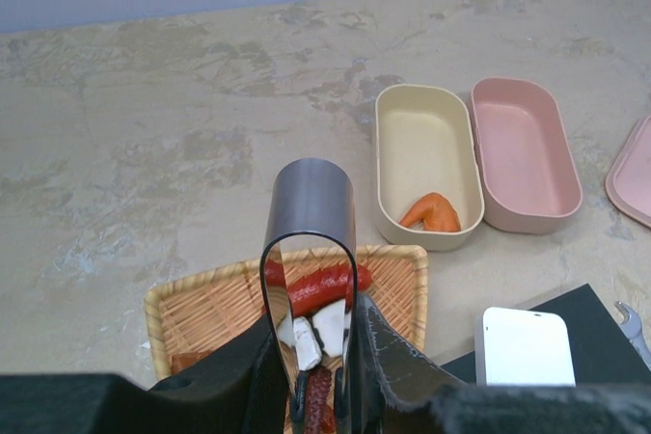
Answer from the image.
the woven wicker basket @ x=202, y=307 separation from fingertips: 223 mm
